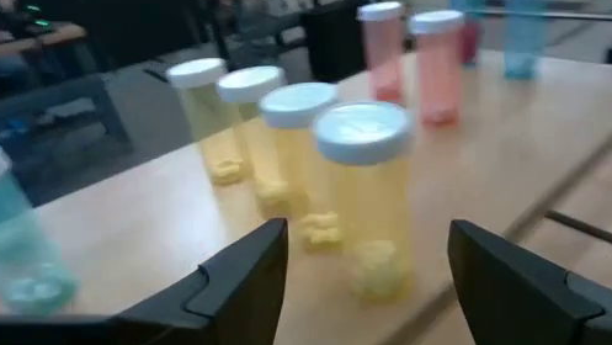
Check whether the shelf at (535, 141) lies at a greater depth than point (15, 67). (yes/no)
No
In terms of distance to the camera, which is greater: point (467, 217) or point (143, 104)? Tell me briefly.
Point (143, 104) is the farther one.
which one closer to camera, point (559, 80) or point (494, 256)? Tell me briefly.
Point (494, 256) is closer.
